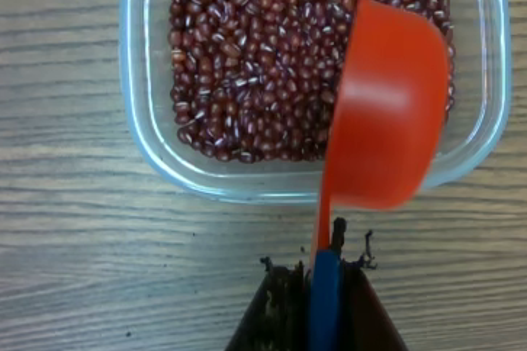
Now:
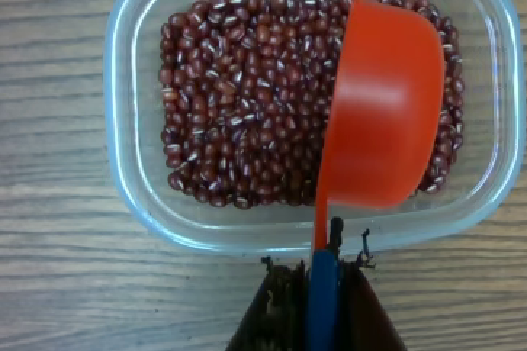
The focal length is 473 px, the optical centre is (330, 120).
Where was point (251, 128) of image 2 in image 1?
[255, 89]
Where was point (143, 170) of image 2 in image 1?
[155, 120]
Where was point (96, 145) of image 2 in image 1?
[108, 108]
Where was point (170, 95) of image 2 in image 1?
[179, 56]
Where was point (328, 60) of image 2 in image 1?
[327, 26]
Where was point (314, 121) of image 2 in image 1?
[314, 84]
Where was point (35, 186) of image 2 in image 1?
[51, 146]
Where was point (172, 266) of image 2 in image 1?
[178, 223]
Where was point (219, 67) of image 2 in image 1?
[225, 31]
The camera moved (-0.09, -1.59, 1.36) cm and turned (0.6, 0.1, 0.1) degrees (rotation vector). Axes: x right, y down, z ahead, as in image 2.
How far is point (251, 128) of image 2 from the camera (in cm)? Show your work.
Match in image 1: (255, 89)
Lens distortion: small
Corrected for the turn = (255, 89) rotated by (-0.6, -0.1, -0.1) degrees = (254, 94)
Shift in y = 94 - 128 = -34 px
Pixels from centre = 94 - 120 = -26 px
Depth = (focal length · move down - pixels from centre · move ahead) / shift = (473 · (-1.59) - (-26) · 1.36) / (-34) = (-752.07 - (-35.36)) / (-34) = -716.71 / (-34) = 21.1 cm
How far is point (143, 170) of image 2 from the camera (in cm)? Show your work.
Match in image 1: (155, 120)
Lens distortion: small
Corrected for the turn = (155, 120) rotated by (-0.6, -0.1, -0.1) degrees = (154, 125)
Shift in y = 125 - 170 = -45 px
Pixels from centre = 125 - 120 = 5 px
Depth = (focal length · move down - pixels from centre · move ahead) / shift = (473 · (-1.59) - 5 · 1.36) / (-45) = (-752.07 - 6.8) / (-45) = -758.87 / (-45) = 16.9 cm
